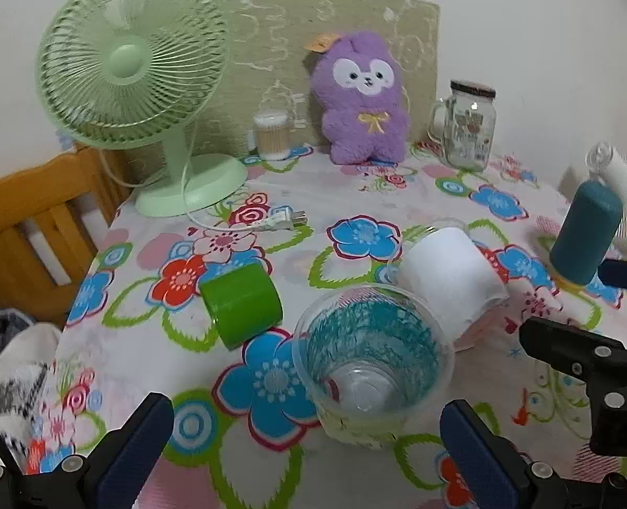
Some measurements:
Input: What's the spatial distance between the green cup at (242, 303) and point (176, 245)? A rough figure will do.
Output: My estimate is 17 centimeters.
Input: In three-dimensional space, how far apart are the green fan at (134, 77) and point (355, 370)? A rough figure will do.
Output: approx 33 centimeters
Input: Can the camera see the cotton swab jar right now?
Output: yes
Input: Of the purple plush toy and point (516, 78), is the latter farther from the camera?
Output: yes
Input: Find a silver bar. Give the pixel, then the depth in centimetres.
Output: This photo doesn't show any silver bar.
